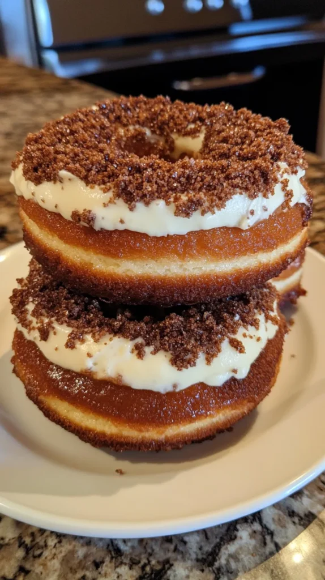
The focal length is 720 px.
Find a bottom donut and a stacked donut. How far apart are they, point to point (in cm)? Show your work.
Bottom donut: at (145, 362), depth ≈ 22.8 cm
Stacked donut: at (155, 268), depth ≈ 22.0 cm
Offset across the image ≈ 3.0 cm
Depth offset = 22.8 − 22.0 = 0.8 cm
Distance = √(offset across the image² + depth offset²) = √(3.0² + 0.8²) = 3.1 cm
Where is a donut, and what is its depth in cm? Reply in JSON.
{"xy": [161, 200], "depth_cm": 21.3}
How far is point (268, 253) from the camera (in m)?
0.230
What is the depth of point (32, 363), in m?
0.247
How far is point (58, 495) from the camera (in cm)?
21.0
